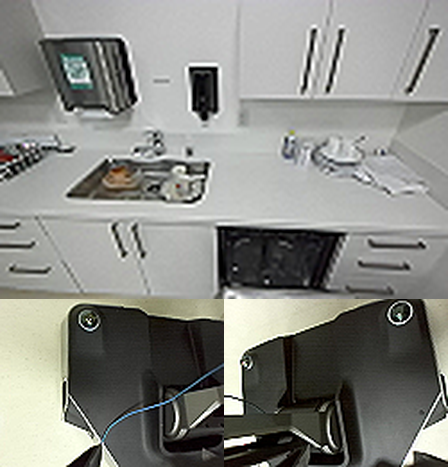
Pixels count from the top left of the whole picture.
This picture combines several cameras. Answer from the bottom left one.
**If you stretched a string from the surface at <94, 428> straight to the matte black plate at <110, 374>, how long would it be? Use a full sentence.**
The actual distance between the surface at <94, 428> and the matte black plate at <110, 374> is close to 14.0 cm.

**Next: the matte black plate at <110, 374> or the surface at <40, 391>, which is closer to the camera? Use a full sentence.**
From the camera's viewpoint, the closer of the matte black plate at <110, 374> and the surface at <40, 391> is the matte black plate at <110, 374>.

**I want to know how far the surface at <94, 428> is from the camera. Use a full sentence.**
From the viewpoint of this photo, the surface at <94, 428> is 39.7 cm away.

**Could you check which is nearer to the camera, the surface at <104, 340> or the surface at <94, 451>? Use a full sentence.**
Weighing the surface at <104, 340> against the surface at <94, 451> for camera distance, the nearer is the surface at <94, 451>.

